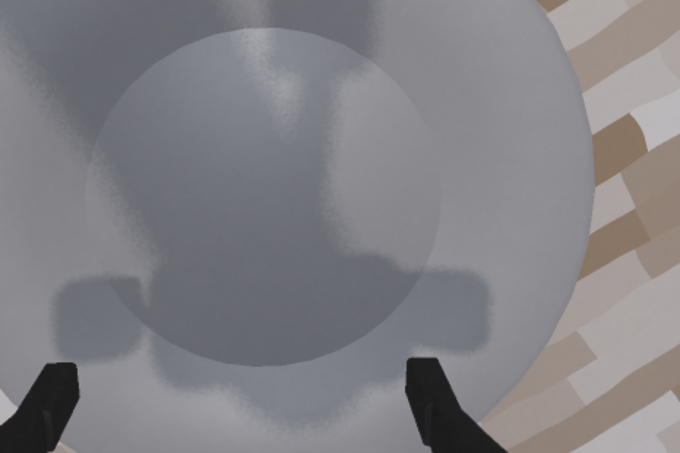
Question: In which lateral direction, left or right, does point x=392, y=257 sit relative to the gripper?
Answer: Right.

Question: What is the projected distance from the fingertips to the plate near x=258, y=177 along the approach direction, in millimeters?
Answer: 77 mm.

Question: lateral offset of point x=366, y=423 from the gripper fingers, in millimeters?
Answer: 51 mm right.

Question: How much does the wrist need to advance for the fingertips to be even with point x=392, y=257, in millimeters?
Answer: 79 mm.

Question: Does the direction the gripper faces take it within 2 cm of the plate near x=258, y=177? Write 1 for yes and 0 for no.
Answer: 0

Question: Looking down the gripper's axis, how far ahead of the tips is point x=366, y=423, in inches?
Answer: 2.6 in.

